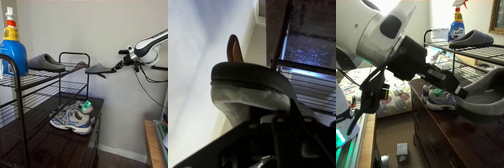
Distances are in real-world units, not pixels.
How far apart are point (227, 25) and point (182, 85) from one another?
1.543 ft

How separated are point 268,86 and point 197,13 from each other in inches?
24.45

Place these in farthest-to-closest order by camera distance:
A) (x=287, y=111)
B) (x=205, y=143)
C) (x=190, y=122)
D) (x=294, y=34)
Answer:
(x=205, y=143) → (x=190, y=122) → (x=294, y=34) → (x=287, y=111)

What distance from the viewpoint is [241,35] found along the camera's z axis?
1.354 metres

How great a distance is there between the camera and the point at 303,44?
0.588 m

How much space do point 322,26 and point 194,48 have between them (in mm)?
442

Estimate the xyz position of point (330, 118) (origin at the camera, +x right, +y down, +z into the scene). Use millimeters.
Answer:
(261, 114, 666)

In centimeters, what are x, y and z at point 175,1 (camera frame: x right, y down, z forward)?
(-21.0, -22.6, 54.3)

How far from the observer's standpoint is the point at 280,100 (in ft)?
0.466

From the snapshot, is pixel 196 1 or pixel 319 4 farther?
pixel 196 1

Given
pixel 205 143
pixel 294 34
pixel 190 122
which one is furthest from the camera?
pixel 205 143

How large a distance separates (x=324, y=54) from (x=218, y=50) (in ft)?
1.742

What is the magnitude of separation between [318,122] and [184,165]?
8.3 cm

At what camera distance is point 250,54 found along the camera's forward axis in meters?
1.633

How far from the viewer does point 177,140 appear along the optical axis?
0.740 metres

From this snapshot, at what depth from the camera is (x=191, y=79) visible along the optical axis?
0.742 m

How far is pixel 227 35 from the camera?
1058mm

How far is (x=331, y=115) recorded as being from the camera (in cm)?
66.8

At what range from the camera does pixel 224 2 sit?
2.959 ft

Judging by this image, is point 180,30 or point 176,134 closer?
point 180,30

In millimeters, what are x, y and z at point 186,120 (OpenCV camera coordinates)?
(-261, 145, 783)

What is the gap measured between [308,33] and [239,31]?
2.699ft

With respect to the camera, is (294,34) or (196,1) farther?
(196,1)
